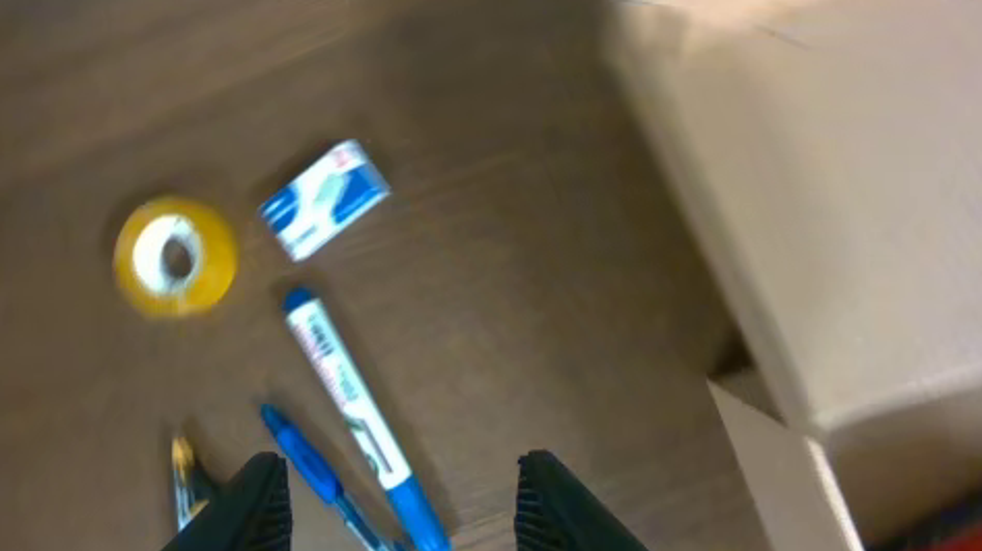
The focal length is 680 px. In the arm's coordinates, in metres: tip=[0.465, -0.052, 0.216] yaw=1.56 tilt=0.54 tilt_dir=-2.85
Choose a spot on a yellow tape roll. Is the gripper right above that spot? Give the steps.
Yellow tape roll: at (177, 243)
Spot straight below the gripper: (492, 348)
Offset right in the image ≈ -0.159 m
Offset up in the image ≈ 0.049 m
Image right, in the arm's axes = (cos(yaw), sin(yaw)) = (cos(1.56), sin(1.56)) = (0.011, 1.000)
Image up, in the arm's axes = (-sin(yaw), cos(yaw)) = (-1.000, 0.011)
Move = offset right × image right + offset up × image up = -0.159 × (0.011, 1.000) + 0.049 × (-1.000, 0.011) = (-0.051, -0.158) m
Goal = tip + move = (0.465, -0.052) + (-0.051, -0.158) = (0.414, -0.210) m
Distance to move = √((-0.051)² + (-0.158)²) = 0.166 m
Lined up (within 0.02 m)? 0.166 ≥ 0.02, so no
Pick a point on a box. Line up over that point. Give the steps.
Box: at (840, 56)
Spot straight below the gripper: (492, 348)
Offset right in the image ≈ 0.119 m
Offset up in the image ≈ 0.106 m
Image right, in the arm's axes = (cos(yaw), sin(yaw)) = (cos(1.56), sin(1.56)) = (0.011, 1.000)
Image up, in the arm's axes = (-sin(yaw), cos(yaw)) = (-1.000, 0.011)
Move = offset right × image right + offset up × image up = 0.119 × (0.011, 1.000) + 0.106 × (-1.000, 0.011) = (-0.105, 0.120) m
Goal = tip + move = (0.465, -0.052) + (-0.105, 0.120) = (0.360, 0.068) m
Distance to move = √((-0.105)² + 0.120²) = 0.159 m
Lined up before the move (within 0.02 m)? 0.159 ≥ 0.02, so no
